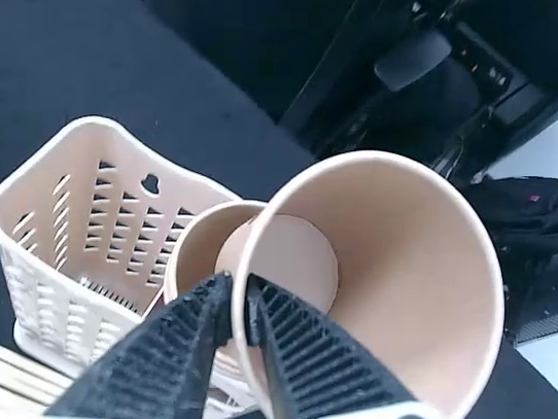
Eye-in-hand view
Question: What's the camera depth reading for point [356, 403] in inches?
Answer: Around 3.4 in.

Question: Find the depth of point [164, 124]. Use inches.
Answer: Around 15.8 in.

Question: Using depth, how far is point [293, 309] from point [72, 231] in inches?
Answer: Around 8.5 in.

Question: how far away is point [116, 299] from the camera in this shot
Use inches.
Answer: Around 13.4 in.

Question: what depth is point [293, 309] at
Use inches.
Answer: Around 4.4 in.

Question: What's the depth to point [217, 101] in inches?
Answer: Around 17.2 in.

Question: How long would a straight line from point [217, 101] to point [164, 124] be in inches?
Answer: Around 2.4 in.

